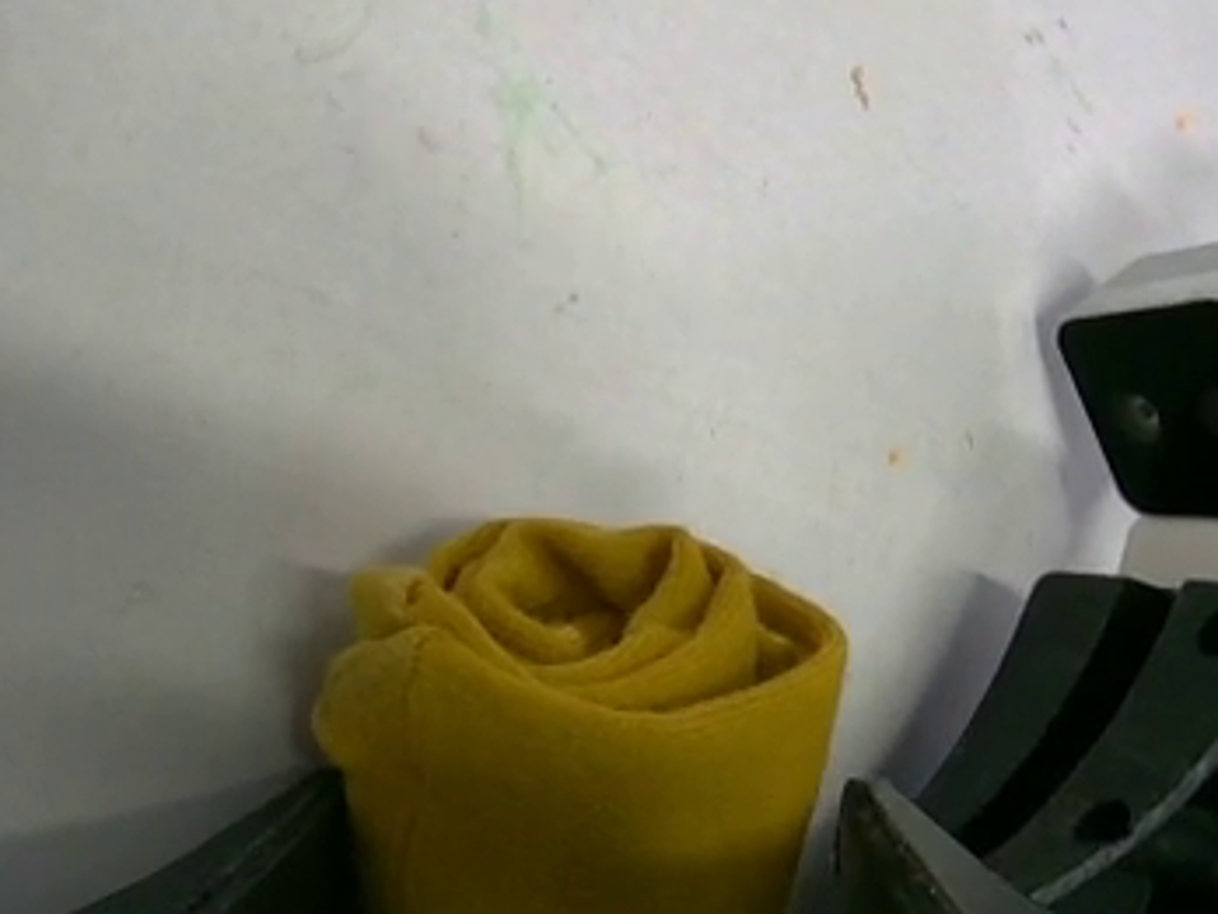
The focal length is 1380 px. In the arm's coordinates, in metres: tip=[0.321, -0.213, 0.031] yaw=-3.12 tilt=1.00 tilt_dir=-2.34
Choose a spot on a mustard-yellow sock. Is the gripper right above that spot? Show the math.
Mustard-yellow sock: pixel (572, 719)
Where the gripper would land: (595, 802)
Error right in the image: about -0.017 m
Error up in the image: about 0.016 m
Image right, in the arm's axes = (cos(yaw), sin(yaw)) = (cos(-3.12), sin(-3.12)) = (-1.000, -0.022)
Image up, in the arm's axes = (-sin(yaw), cos(yaw)) = (0.022, -1.000)
Move = error right * image right + error up * image up = -0.017 * (-1.000, -0.022) + 0.016 * (0.022, -1.000) = (0.017, -0.016) m
Goal = tip + move = (0.321, -0.213) + (0.017, -0.016) = (0.338, -0.229) m
Length of the move = sqrt(0.017^2 + (-0.016)^2) = 0.023 m
Lined up (within 0.02 m)? 0.023 >= 0.02, so no
